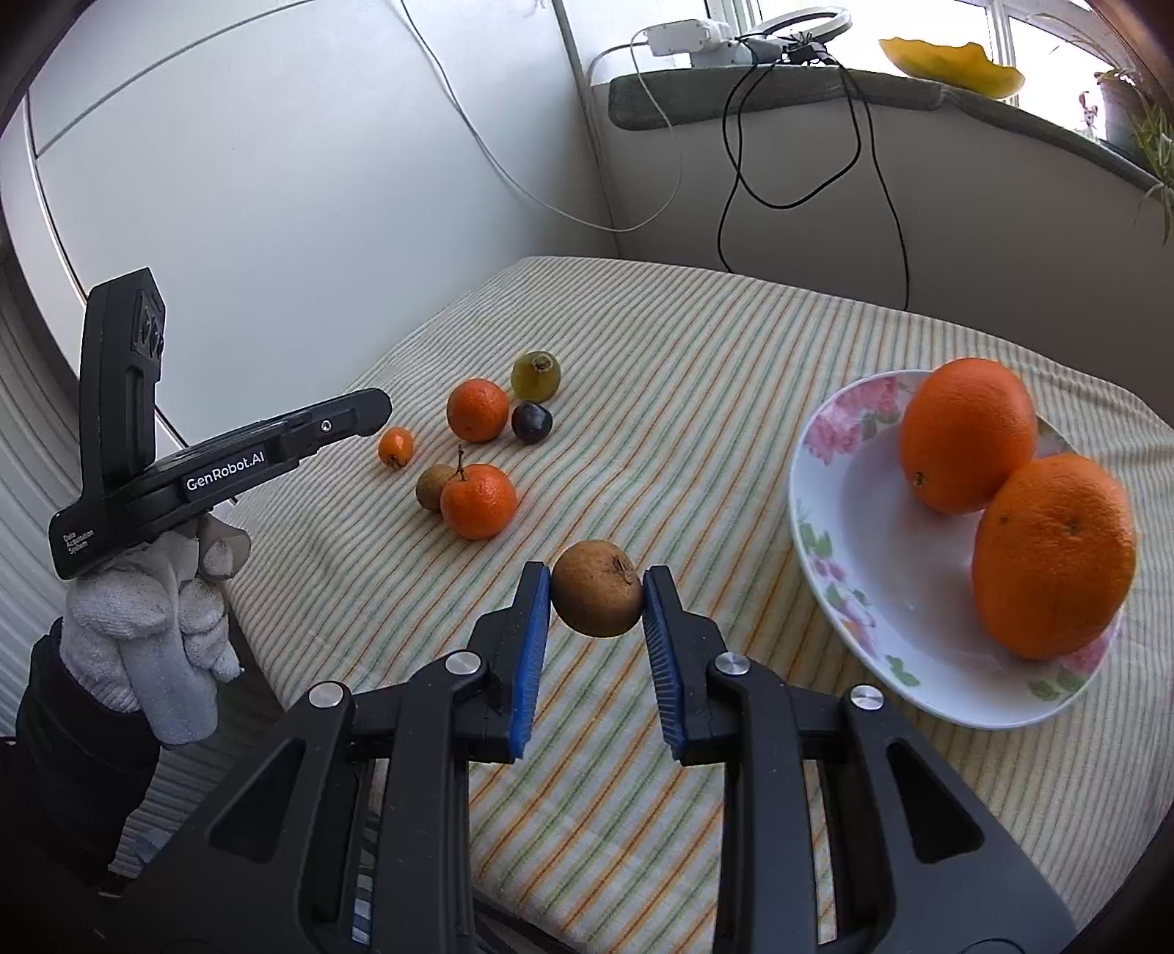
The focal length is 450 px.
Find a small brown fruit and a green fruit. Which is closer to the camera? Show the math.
Small brown fruit: at (596, 594), depth ≈ 11.2 cm
Green fruit: at (536, 376), depth ≈ 27.8 cm
Comparison: 11.2 < 27.8
Closer: small brown fruit
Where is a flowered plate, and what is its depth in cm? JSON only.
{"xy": [886, 564], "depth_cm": 15.4}
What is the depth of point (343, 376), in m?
0.39
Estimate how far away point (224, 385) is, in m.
0.29
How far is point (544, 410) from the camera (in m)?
0.26
